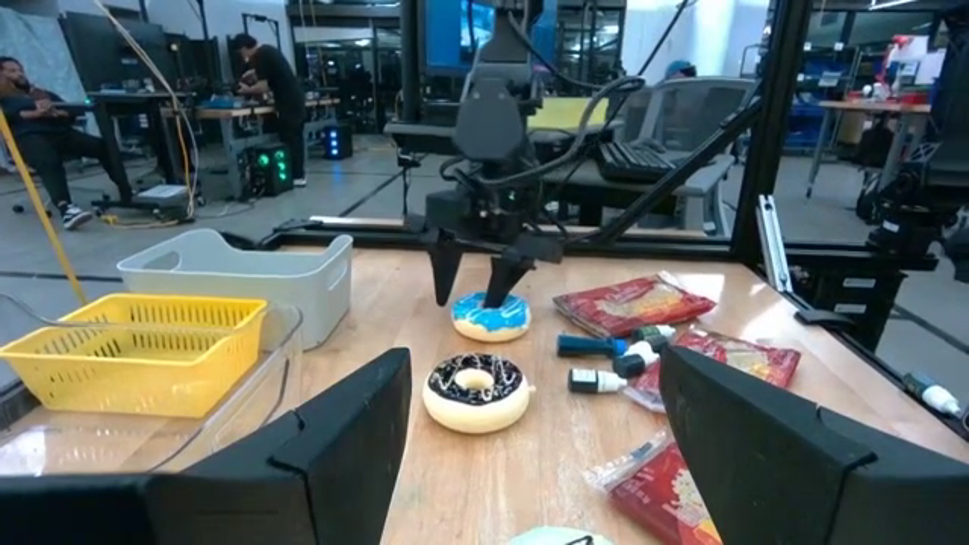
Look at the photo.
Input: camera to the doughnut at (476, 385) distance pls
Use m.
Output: Roughly 0.40 metres from the viewpoint.
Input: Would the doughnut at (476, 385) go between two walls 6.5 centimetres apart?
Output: no
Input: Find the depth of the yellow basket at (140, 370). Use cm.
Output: It's about 36 centimetres away.
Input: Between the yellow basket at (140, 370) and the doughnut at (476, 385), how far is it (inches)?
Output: The distance is about 10 inches.
